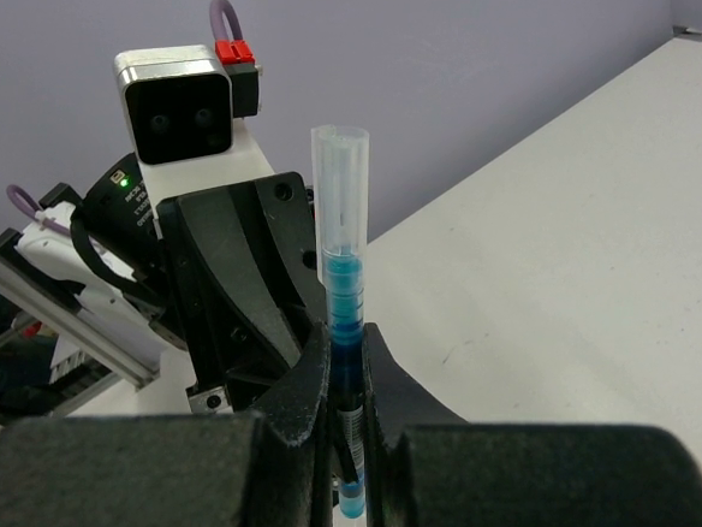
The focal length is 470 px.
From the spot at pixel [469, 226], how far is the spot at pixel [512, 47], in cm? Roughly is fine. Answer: I'd say 28 centimeters.
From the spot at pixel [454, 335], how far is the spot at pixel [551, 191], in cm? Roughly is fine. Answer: I'd say 25 centimeters.
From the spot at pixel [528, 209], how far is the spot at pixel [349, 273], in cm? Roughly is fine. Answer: I'd say 58 centimeters.
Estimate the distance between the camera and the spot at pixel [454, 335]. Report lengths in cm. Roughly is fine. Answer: Depth: 55 centimeters.
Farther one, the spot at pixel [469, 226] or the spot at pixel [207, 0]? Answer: The spot at pixel [469, 226], it's more distant.
